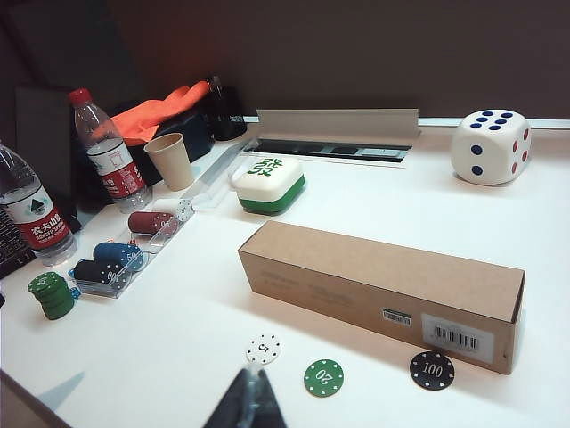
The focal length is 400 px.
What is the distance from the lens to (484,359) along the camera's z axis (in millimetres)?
356

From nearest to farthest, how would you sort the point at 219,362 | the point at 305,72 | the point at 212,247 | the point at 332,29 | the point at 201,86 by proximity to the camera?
the point at 219,362, the point at 212,247, the point at 332,29, the point at 305,72, the point at 201,86

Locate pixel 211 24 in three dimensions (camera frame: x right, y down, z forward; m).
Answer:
(-0.168, -0.401, 0.868)

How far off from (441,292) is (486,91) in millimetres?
452

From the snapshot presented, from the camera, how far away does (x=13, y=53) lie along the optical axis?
2674 millimetres

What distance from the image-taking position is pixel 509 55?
61.7 cm

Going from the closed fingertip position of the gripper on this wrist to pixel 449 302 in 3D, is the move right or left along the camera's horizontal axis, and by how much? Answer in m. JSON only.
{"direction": "right", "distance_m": 0.145}

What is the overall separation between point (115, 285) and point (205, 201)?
22.6 centimetres

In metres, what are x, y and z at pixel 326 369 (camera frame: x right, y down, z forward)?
(0.035, 0.153, 0.396)

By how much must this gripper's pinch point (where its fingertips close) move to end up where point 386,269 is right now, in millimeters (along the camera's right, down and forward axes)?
(103, 19, 301)

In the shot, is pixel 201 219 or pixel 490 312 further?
pixel 201 219

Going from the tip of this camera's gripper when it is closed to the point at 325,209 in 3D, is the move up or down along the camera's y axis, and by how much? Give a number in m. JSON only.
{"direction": "up", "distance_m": 0.043}

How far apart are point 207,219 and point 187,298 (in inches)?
7.12

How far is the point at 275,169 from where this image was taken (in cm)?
63.7

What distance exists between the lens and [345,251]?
0.43 meters

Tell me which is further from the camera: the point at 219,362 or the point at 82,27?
the point at 82,27

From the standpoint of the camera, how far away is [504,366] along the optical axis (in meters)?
0.35

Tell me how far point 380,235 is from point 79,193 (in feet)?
1.94

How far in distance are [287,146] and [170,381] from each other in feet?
1.77

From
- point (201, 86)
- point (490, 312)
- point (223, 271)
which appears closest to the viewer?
point (490, 312)

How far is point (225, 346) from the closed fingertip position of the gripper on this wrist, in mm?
378

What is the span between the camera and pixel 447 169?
2.082 ft

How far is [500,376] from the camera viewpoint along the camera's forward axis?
1.158 feet

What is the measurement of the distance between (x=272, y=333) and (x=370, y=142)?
0.45 metres

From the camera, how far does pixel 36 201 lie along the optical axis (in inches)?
24.78

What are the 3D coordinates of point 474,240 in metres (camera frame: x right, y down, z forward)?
(0.225, 0.034, 0.496)

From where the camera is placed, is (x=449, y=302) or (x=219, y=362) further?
(x=219, y=362)
